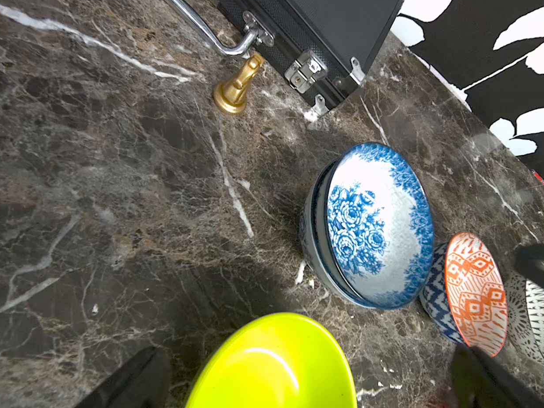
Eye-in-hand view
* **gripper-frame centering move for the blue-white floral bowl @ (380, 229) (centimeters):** right: 6.6, down: 6.5
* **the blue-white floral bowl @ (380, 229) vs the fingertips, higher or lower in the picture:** higher
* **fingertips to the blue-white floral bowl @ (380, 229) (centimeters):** 19.4
